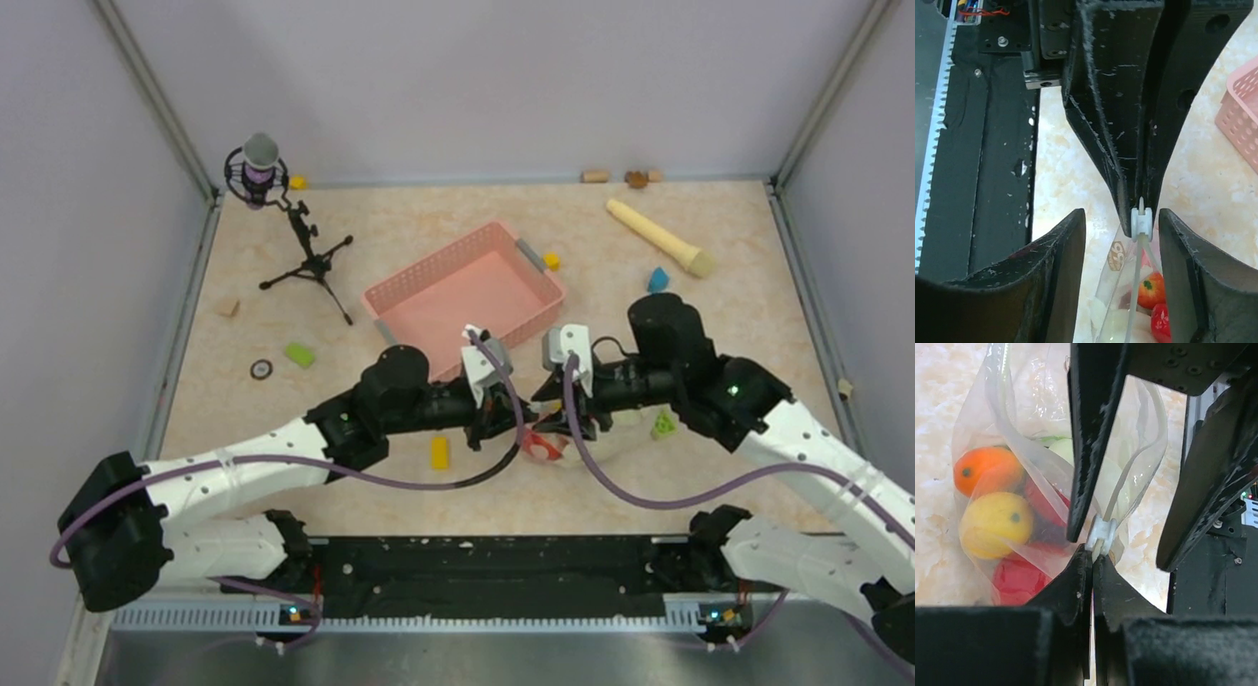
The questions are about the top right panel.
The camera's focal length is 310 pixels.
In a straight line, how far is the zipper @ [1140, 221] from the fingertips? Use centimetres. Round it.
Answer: 1cm.
